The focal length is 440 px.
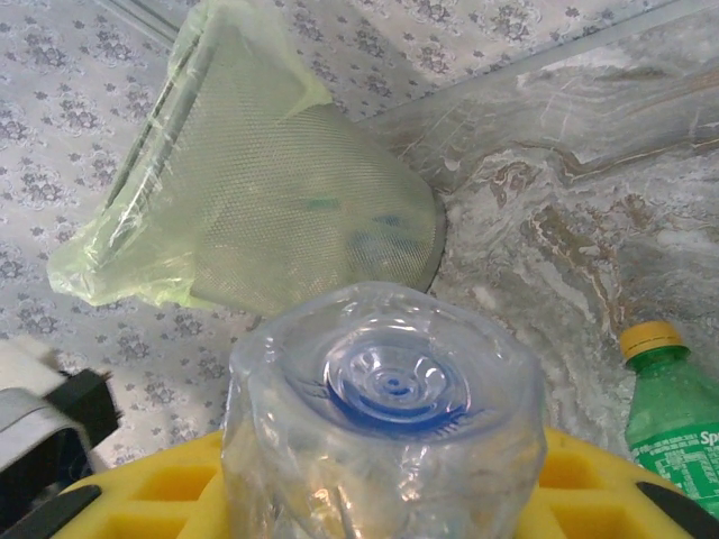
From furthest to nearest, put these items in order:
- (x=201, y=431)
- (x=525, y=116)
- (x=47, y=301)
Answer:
(x=201, y=431) → (x=47, y=301) → (x=525, y=116)

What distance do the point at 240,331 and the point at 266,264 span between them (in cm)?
44.3

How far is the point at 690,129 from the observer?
1.023ft

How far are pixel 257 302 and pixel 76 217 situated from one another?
387 mm

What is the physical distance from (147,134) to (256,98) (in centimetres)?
23.4

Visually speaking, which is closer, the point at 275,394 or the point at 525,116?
the point at 275,394

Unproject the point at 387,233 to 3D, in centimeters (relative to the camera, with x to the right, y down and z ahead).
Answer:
(2.4, -3.5, 41.5)

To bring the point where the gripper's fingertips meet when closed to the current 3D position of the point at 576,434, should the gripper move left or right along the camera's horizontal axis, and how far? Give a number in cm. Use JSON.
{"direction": "right", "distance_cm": 14.4}

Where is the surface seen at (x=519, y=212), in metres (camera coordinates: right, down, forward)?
(0.146, -0.053, 0.402)

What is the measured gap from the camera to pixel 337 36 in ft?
1.901

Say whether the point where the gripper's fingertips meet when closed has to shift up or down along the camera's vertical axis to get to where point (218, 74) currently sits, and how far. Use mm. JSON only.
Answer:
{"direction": "up", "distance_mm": 168}

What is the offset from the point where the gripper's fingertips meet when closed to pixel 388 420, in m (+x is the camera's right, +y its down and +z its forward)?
(0.003, -0.014, -0.030)

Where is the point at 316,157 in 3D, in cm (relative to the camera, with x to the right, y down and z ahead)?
(-3.7, -9.2, 36.0)

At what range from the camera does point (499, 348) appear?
0.079 m

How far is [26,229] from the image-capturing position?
1.922 ft

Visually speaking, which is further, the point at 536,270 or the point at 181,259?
the point at 536,270

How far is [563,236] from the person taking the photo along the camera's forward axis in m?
0.358

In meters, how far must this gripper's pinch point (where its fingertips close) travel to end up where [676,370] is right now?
0.213

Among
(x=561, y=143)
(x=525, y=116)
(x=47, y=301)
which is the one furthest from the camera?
(x=47, y=301)

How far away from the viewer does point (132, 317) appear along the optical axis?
0.667m

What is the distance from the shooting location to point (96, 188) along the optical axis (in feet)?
2.067

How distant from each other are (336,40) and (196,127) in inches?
14.79

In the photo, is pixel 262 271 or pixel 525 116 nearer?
pixel 262 271

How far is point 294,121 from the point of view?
1.132 ft

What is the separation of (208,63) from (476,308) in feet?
0.955

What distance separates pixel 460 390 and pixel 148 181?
0.272 meters

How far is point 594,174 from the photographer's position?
1.172 ft
